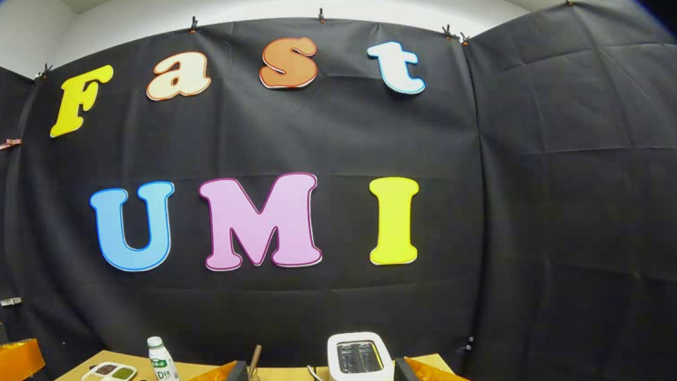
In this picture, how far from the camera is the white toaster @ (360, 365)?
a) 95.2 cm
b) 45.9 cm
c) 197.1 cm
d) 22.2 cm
b
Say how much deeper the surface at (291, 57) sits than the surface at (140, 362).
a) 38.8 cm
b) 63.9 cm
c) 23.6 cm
a
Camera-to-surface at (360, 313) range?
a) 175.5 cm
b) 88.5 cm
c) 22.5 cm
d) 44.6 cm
b
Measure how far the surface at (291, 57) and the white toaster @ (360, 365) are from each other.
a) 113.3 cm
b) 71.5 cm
a
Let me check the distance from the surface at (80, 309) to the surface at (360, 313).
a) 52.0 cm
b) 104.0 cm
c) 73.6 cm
b
